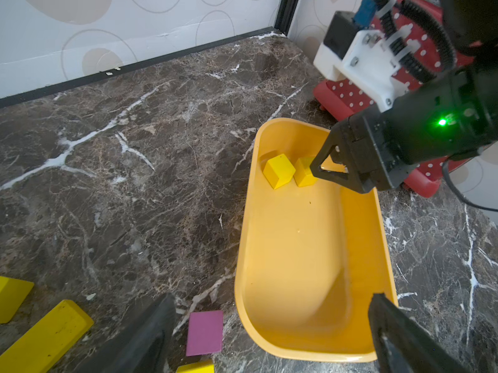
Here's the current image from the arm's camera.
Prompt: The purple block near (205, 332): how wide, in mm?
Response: 30 mm

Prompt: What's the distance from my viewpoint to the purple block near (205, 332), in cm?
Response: 18.3 cm

